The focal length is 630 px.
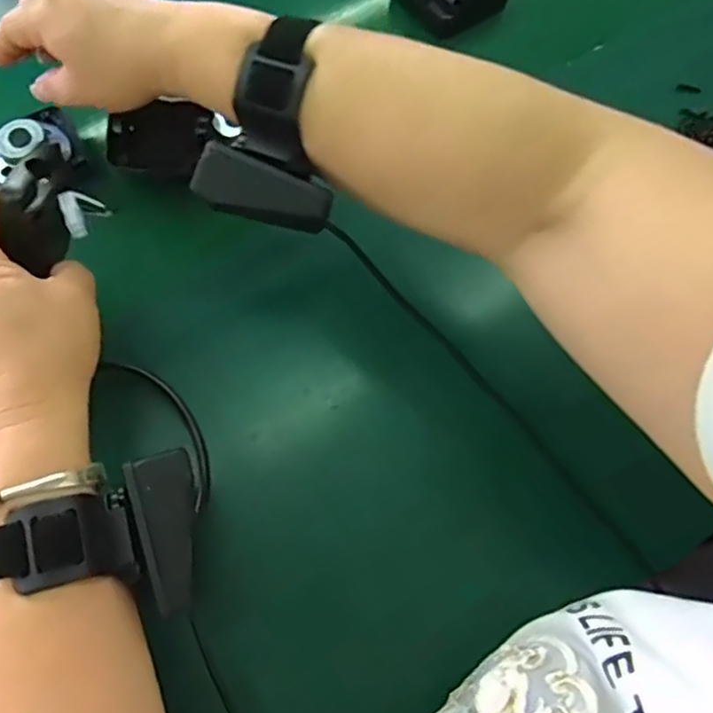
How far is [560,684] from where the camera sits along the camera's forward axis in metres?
0.262

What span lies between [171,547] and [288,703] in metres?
0.124

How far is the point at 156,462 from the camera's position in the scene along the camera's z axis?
278mm

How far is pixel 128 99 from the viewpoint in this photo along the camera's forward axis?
0.325m

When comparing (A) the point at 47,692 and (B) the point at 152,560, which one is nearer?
(A) the point at 47,692

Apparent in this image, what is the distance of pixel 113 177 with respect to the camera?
41.3cm

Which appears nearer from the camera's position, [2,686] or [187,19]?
[2,686]

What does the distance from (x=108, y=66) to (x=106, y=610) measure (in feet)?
0.878

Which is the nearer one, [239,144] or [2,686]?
[2,686]

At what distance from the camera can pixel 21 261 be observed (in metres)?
0.289

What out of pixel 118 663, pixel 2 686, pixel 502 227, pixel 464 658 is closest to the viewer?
pixel 2 686

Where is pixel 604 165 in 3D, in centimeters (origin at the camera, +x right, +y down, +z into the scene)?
(9.2, -7.4, 25.9)

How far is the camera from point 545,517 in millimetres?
376

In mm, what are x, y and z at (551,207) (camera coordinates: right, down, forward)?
(77, -62, 274)

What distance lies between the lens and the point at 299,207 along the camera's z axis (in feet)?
1.027

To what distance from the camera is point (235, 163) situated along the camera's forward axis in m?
0.313

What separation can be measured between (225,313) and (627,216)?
257mm

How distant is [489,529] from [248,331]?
0.639 ft

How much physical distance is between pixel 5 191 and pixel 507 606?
34.1 centimetres

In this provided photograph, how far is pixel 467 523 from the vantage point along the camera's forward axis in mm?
387

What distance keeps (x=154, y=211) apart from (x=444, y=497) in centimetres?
26.6

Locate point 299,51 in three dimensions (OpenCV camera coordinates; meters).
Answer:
(-0.028, -0.141, 0.290)

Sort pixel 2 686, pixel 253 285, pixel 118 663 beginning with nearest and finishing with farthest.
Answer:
pixel 2 686 → pixel 118 663 → pixel 253 285
